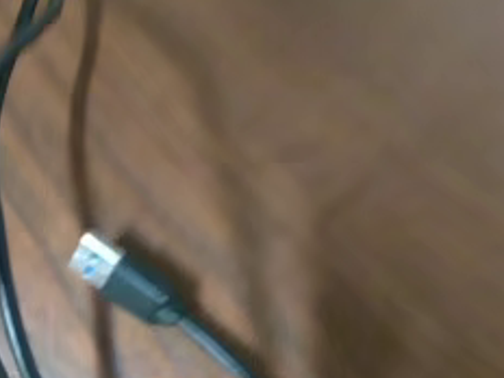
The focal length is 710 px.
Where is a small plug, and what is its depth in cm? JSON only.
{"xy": [133, 287], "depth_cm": 20.5}
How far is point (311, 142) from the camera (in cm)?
22.5
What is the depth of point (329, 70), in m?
0.236
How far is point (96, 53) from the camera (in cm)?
24.1
